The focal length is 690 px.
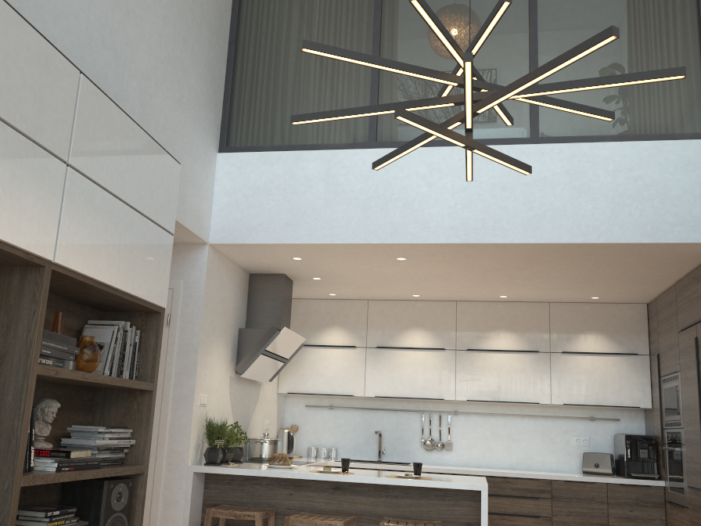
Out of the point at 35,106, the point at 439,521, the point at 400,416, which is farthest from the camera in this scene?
the point at 400,416

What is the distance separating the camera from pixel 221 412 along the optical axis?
207 inches

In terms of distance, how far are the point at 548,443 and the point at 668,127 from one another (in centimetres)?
321

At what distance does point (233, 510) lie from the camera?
176 inches

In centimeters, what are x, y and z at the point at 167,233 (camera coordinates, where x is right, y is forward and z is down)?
(-94, 354, -15)

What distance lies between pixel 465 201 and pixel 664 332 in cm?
235

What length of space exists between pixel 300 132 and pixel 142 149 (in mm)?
2016

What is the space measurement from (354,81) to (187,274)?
1874 mm

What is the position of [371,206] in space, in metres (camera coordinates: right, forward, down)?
(0.14, 4.86, -0.40)

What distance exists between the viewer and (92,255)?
2.84 metres

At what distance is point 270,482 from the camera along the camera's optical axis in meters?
4.74

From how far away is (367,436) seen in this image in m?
6.84

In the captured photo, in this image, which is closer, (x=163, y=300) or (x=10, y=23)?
(x=10, y=23)

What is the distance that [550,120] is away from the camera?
4.84 m

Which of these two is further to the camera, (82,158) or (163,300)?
(163,300)

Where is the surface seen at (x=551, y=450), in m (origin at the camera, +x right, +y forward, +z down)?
(1.89, 6.53, 1.76)

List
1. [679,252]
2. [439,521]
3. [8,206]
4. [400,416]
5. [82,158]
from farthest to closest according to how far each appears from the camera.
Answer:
[400,416], [679,252], [439,521], [82,158], [8,206]

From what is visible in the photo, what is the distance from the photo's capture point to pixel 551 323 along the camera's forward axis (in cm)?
650

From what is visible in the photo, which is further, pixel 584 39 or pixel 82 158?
pixel 584 39

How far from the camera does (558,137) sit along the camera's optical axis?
478 centimetres

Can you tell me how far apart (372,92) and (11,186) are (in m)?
3.21

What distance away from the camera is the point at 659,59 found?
481cm

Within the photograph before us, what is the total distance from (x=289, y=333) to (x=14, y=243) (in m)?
3.49
